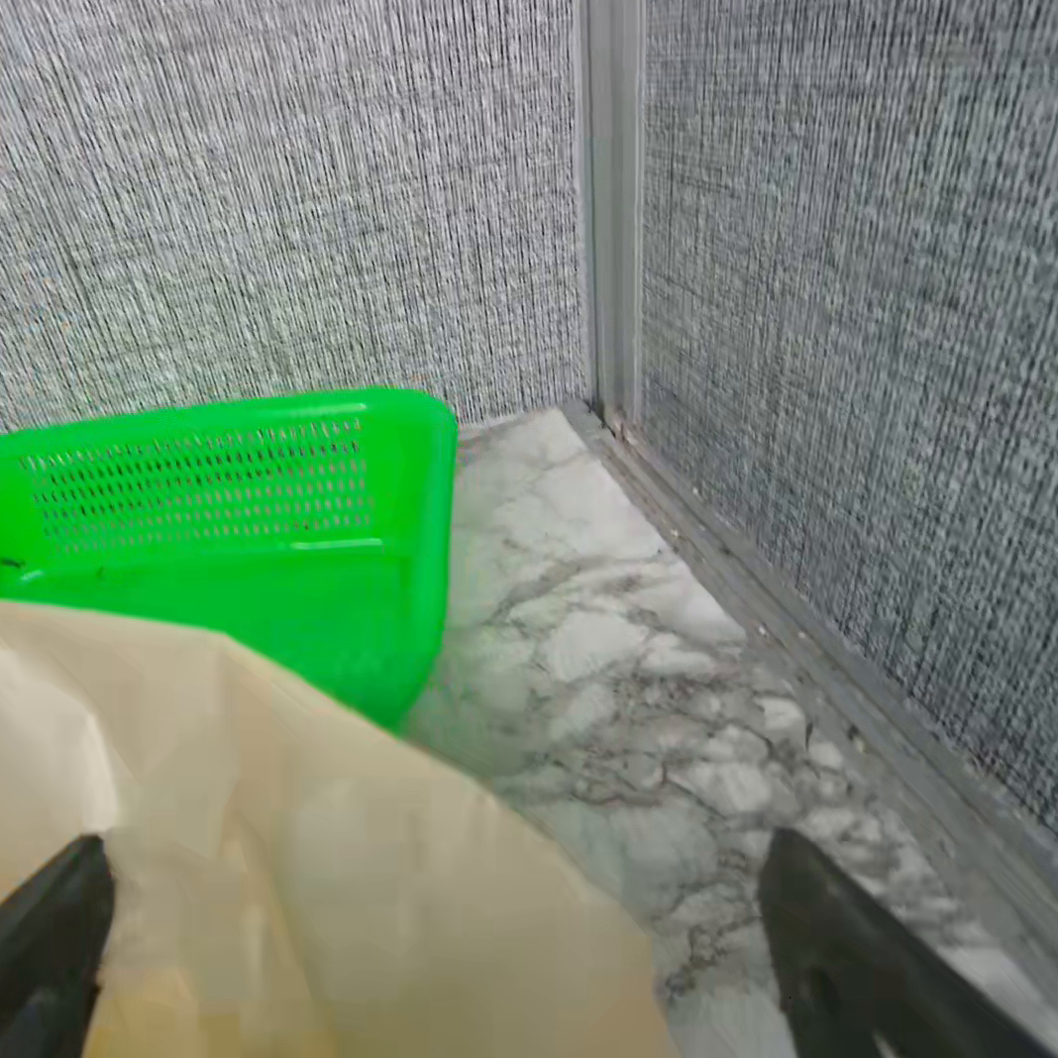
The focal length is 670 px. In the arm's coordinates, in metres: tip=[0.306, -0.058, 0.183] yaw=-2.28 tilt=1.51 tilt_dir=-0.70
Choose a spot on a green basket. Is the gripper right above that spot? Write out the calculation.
Green basket: pixel (247, 518)
Where the gripper would land: below the picture
Offset right in the picture: about -0.154 m
Offset up in the picture: about 0.328 m
Picture right, in the arm's axes = (cos(yaw), sin(yaw)) = (cos(-2.28), sin(-2.28)) = (-0.651, -0.759)
Picture up, in the arm's axes = (-sin(yaw), cos(yaw)) = (0.759, -0.651)
Move = offset right * picture right + offset up * picture up = -0.154 * (-0.651, -0.759) + 0.328 * (0.759, -0.651) = (0.349, -0.097) m
New position = tip + move = (0.306, -0.058) + (0.349, -0.097) = (0.655, -0.155) m
Distance to move = sqrt(0.349^2 + (-0.097)^2) = 0.362 m
Lined up (within 0.02 m)? 0.362 >= 0.02, so no
